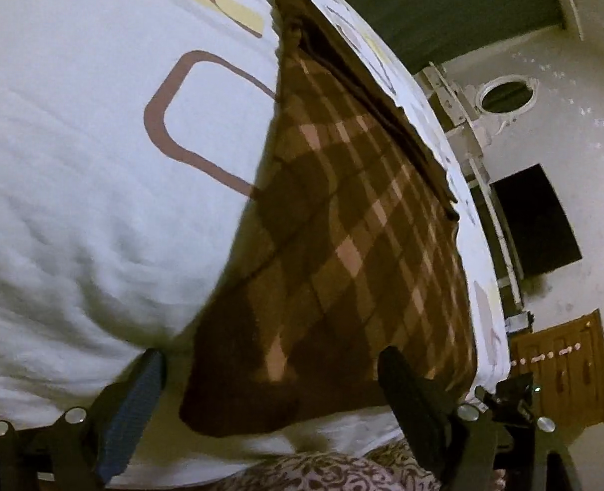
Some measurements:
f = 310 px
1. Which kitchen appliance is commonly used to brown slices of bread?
A toaster
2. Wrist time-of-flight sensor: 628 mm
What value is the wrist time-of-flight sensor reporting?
The wrist time-of-flight sensor is reporting 628 mm.
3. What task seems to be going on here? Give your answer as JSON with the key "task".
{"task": "handling or folding a piece of clothing laid on a bed"}
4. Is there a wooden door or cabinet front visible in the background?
Yes, a brown wooden one can be seen in the background on the right.
5. Which is nearer to the camera, would you say: the white patterned bedsheet @ (x=22, y=184) or the brown plaid garment @ (x=351, y=234)?
The white patterned bedsheet.
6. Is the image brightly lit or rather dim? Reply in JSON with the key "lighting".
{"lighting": "rather dim"}
